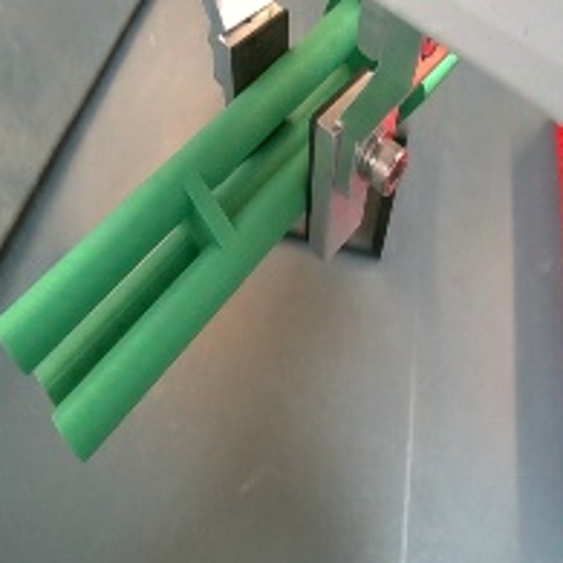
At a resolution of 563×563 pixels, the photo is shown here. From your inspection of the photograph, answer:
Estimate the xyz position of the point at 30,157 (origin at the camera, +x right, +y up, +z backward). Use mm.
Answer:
(-165, 61, -291)

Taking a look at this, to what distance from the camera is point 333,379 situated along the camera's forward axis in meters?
0.242

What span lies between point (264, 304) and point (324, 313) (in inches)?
1.38

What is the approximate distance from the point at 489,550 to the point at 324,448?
0.265ft

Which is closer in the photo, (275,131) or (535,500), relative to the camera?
(275,131)

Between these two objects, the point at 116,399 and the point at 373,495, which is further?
the point at 373,495

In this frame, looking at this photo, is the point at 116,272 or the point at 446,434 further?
the point at 446,434

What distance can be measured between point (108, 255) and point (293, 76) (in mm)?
69

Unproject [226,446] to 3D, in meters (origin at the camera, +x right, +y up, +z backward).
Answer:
(-0.028, -0.062, -0.226)

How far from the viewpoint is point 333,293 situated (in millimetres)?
266

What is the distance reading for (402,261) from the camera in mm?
276

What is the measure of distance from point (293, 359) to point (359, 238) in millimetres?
72

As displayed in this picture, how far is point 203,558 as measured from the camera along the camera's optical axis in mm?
203

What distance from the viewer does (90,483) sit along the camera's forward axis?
0.217 m

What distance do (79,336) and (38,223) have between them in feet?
0.658

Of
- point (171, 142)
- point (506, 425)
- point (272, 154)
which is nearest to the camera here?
point (272, 154)

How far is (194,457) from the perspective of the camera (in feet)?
0.731

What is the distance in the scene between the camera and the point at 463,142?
321 mm

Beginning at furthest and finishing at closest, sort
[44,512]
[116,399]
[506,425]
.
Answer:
[506,425]
[44,512]
[116,399]

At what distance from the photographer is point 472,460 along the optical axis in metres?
0.223

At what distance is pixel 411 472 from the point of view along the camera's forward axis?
22.1 cm

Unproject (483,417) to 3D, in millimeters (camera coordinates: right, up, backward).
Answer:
(104, -52, -233)

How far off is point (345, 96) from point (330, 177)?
0.055ft
